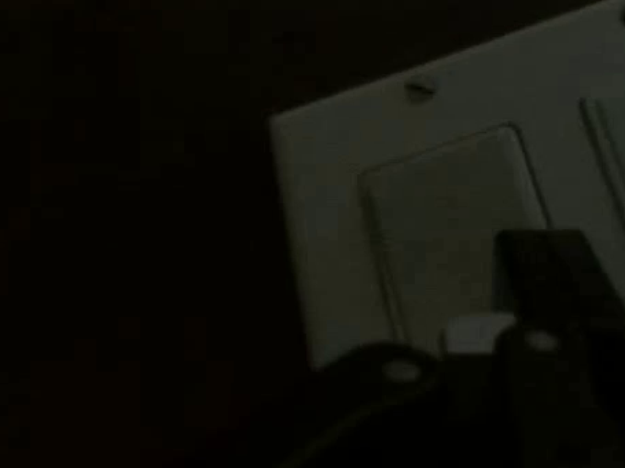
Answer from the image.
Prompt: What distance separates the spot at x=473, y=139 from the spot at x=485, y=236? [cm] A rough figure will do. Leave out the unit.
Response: 2

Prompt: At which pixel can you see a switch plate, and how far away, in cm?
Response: x=566, y=159, 18cm

